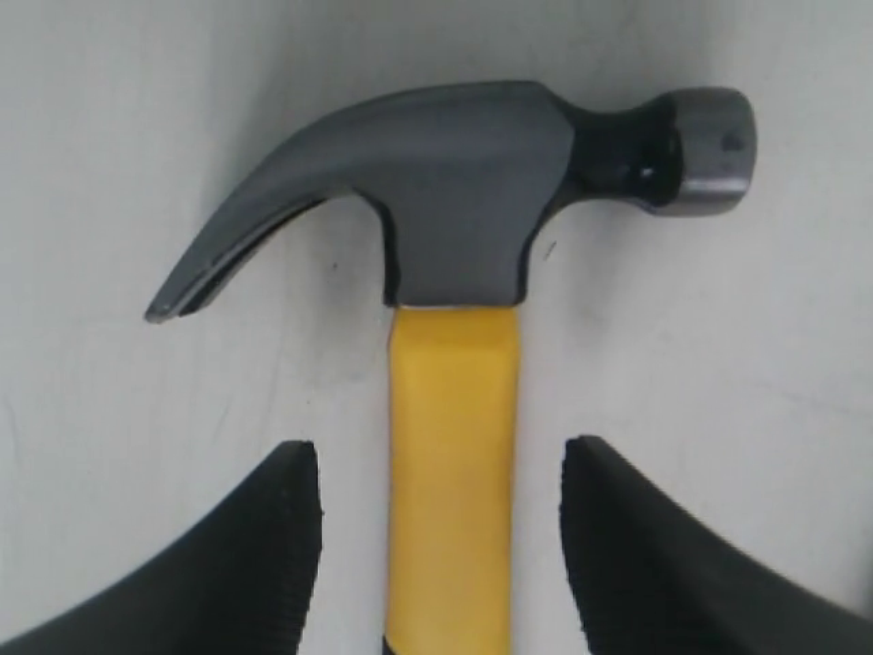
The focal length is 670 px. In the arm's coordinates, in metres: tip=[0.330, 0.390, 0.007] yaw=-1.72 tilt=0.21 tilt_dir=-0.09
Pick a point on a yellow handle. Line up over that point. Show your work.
Yellow handle: at (453, 411)
Spot straight below the gripper: (442, 479)
Offset right in the picture ≈ 0.002 m
Offset up in the picture ≈ 0.013 m
Picture right, in the arm's axes = (cos(yaw), sin(yaw)) = (cos(-1.72), sin(-1.72)) = (-0.149, -0.989)
Picture up, in the arm's axes = (-sin(yaw), cos(yaw)) = (0.989, -0.149)
Move = offset right × picture right + offset up × picture up = 0.002 × (-0.149, -0.989) + 0.013 × (0.989, -0.149) = (0.013, -0.004) m
Goal = tip + move = (0.330, 0.390) + (0.013, -0.004) = (0.343, 0.386) m
Distance to move = √(0.013² + (-0.004)²) = 0.014 m
Lined up before moving (within 0.02 m)? 0.014 < 0.02, so yes
